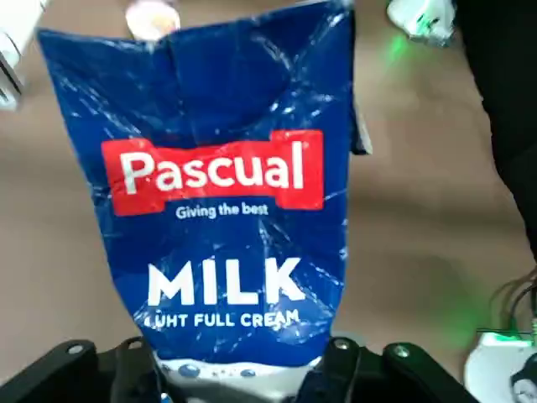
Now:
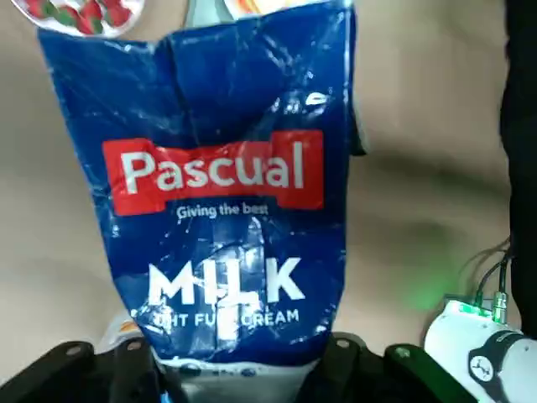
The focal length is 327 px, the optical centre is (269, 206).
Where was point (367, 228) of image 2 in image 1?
[379, 262]
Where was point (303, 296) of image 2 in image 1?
moved
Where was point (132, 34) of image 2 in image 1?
hidden
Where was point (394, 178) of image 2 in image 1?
[399, 215]
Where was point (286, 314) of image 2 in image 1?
moved
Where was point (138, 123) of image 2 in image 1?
moved
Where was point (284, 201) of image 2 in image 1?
moved
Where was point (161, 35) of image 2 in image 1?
hidden
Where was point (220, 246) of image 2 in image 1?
moved
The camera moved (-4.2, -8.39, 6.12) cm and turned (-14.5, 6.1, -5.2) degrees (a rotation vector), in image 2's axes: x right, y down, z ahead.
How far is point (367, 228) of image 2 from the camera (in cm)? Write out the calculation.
Match in image 1: (379, 262)
Lens distortion: small
Without the rotation = (379, 262) rotated by (14.5, -6.1, 5.2) degrees = (339, 186)
Shift in y = 186 - 228 = -42 px
Pixels from centre = 186 - 206 = -20 px
Depth = (focal length · move down - pixels from centre · move ahead) / shift = (327 · (-8.39) - (-20) · 6.12) / (-42) = (-2743.53 - (-122.4)) / (-42) = -2621.13 / (-42) = 62.4 cm
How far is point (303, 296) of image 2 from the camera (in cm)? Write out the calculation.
Match in image 1: it moved, so can't triangulate
Depth by eye ≈ 8.4 cm
